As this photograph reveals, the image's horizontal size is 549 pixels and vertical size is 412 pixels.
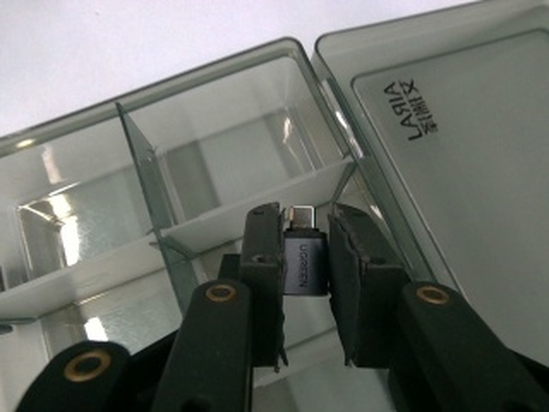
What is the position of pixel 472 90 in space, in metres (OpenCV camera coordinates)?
(0.085, -0.050, 0.162)

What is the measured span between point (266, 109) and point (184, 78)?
43mm

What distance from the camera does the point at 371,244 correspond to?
0.263 ft

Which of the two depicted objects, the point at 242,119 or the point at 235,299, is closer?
the point at 235,299

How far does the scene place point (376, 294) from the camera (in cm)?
7.3

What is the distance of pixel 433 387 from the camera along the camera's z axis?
5.4cm

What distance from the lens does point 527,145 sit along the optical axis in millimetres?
159

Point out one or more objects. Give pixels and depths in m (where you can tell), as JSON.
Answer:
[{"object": "smoky-grey organiser box", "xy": [162, 172]}, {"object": "open lid", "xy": [505, 172], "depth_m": 0.155}, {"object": "small dark USB adapter", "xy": [304, 261], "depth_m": 0.091}]

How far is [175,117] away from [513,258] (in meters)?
0.141

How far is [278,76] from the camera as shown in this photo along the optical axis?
5.45 inches

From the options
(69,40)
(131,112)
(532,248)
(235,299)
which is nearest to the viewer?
(235,299)

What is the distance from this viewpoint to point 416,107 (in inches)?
5.97

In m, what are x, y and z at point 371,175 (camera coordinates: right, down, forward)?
(0.030, -0.009, 0.116)

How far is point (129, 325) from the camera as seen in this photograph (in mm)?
141

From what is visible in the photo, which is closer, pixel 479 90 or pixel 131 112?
pixel 131 112

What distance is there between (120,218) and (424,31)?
0.483 feet

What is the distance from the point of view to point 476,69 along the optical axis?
164 millimetres

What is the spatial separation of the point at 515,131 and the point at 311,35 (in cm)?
10.0
